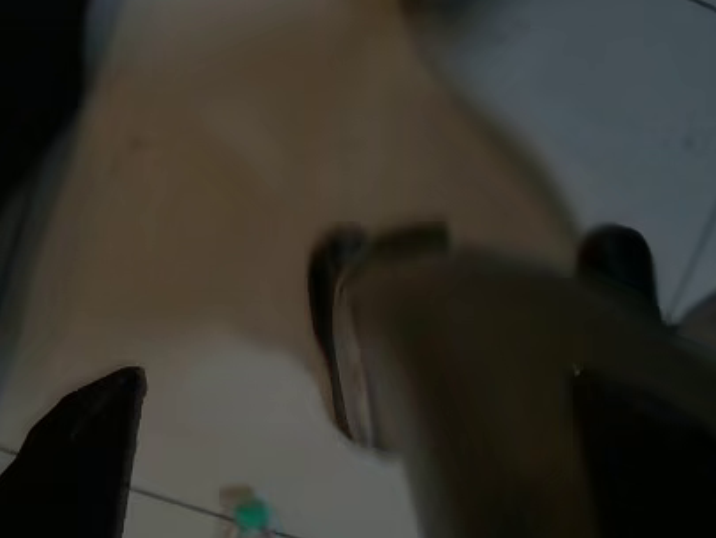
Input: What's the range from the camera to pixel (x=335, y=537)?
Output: 24.8 inches
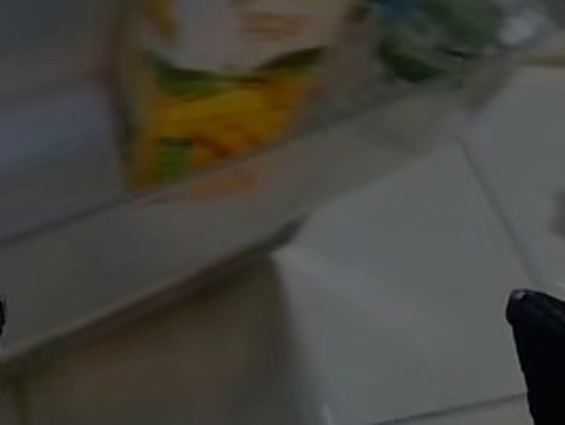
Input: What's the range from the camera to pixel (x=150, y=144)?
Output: 14.9 inches
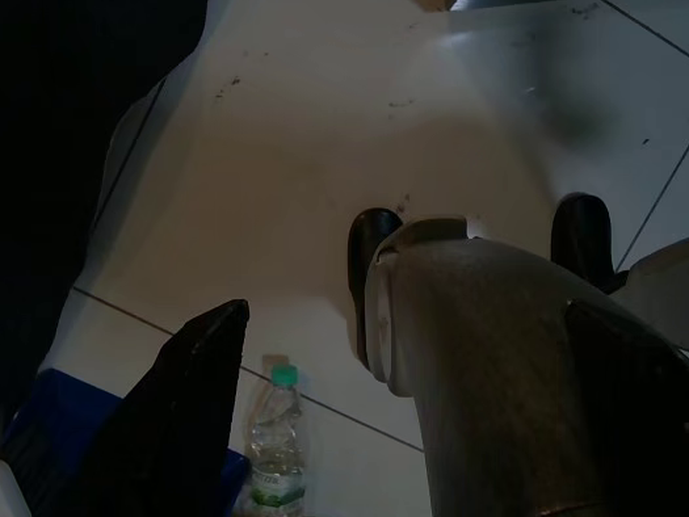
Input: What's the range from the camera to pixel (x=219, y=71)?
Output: 22.3 inches
